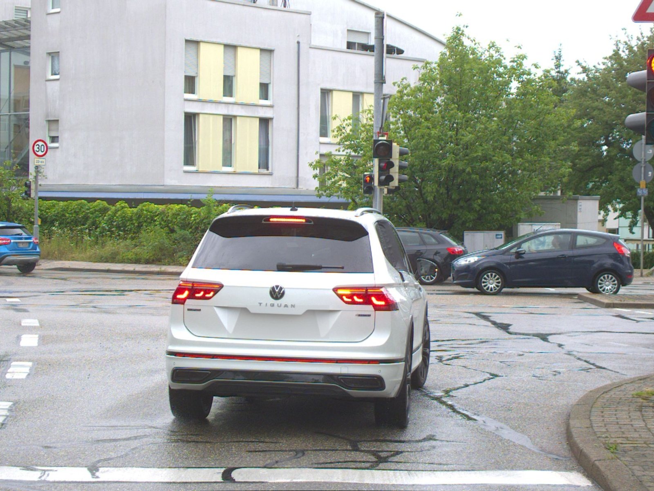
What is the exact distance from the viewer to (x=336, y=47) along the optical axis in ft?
195

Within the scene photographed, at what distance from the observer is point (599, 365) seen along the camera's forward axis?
16.3 meters

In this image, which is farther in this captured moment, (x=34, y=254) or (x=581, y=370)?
(x=34, y=254)

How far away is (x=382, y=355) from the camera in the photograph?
9.56m

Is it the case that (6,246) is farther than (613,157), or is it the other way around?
(613,157)

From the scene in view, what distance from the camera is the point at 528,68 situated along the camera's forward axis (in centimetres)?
4130

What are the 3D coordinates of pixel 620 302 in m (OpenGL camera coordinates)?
(5.56, -1.08, -26.69)

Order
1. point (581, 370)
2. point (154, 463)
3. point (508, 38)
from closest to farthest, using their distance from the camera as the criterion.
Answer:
point (154, 463), point (581, 370), point (508, 38)

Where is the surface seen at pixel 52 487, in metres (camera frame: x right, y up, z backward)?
(-1.57, -1.37, -7.96)

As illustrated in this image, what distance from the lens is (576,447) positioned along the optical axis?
9869 millimetres

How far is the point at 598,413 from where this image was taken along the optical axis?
37.0 ft

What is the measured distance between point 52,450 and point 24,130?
191ft

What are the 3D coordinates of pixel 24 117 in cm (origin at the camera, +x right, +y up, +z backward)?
(-1422, 598, -6563)

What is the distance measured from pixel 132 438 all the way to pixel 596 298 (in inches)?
778

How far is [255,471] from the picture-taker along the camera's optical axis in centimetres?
878

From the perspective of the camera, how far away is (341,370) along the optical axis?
9.51 meters

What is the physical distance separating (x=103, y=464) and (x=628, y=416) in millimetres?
4366

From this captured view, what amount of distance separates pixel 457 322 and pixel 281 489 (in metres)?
13.8

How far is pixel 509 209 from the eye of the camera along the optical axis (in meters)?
40.0

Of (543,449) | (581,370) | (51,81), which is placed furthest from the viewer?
(51,81)

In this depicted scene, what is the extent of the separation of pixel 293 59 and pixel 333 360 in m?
48.9

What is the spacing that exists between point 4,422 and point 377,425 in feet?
9.18

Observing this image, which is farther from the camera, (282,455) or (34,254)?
(34,254)
